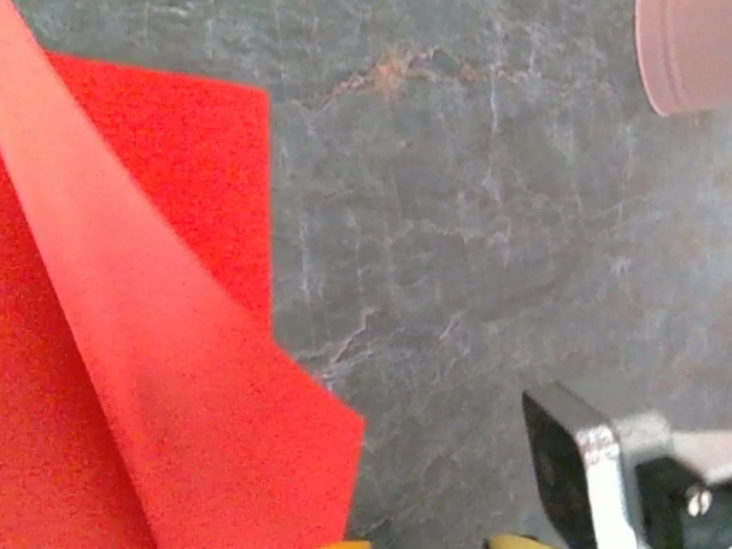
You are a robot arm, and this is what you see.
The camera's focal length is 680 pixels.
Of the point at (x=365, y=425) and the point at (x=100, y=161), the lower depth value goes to the point at (x=100, y=161).
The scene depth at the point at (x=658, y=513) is 14.1 centimeters.
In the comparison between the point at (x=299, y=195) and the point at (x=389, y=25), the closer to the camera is the point at (x=299, y=195).
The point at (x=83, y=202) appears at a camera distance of 13.2 centimeters.
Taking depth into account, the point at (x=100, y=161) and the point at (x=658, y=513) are 13.6 centimeters apart.
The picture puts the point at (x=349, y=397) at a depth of 19.4 centimeters.
